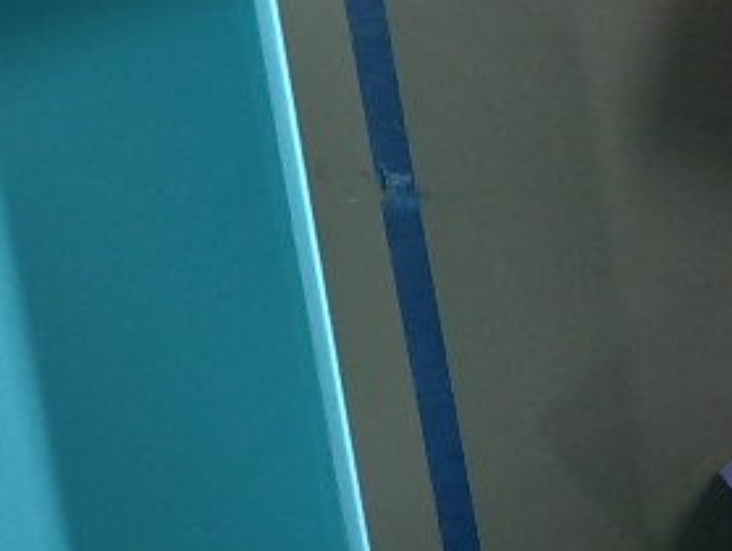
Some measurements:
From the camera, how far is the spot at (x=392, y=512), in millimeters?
Somewhere near 346 millimeters.
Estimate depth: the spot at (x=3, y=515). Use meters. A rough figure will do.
Close to 0.34 meters.
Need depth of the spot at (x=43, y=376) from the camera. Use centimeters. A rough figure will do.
The spot at (x=43, y=376) sits about 33 centimeters away.
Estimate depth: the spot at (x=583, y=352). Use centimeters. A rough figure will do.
34 centimeters.
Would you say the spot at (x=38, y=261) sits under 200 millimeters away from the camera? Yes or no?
No
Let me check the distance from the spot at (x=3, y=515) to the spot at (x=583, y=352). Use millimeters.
Around 165 millimeters.
